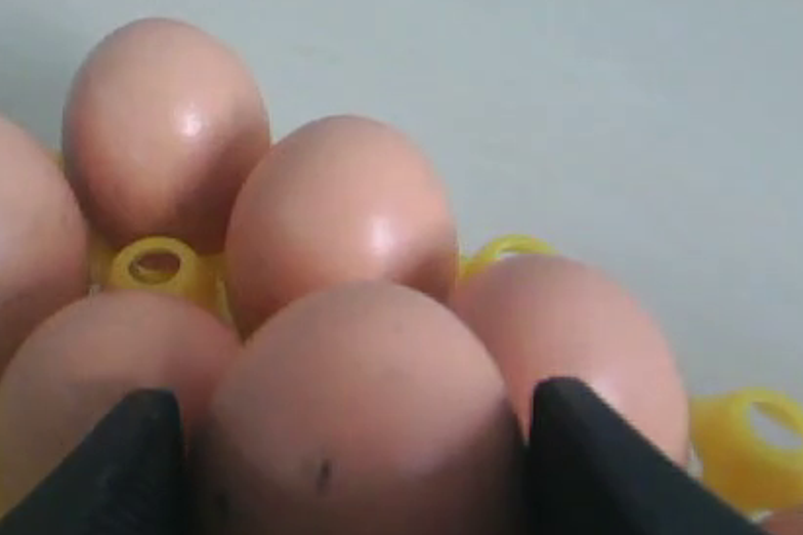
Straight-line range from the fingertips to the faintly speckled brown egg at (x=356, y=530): 20 millimeters.
